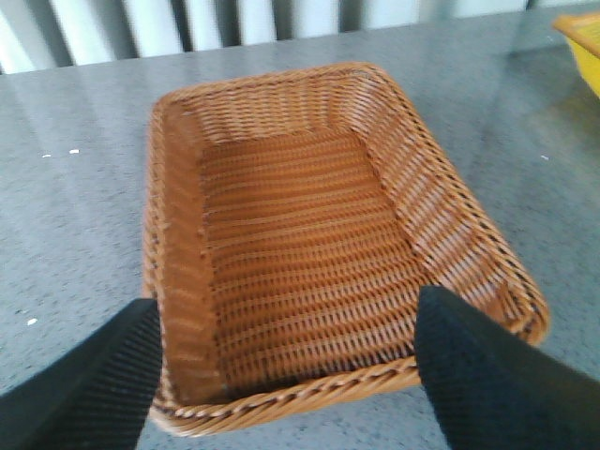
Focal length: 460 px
- To group a napkin with the yellow basket seen at (579, 28), which side of the photo, left or right, should it be placed on?
- Right
- To slide the yellow basket seen at (579, 28) toward the centre of the photo, which side of it should I push, right or left?
- Right
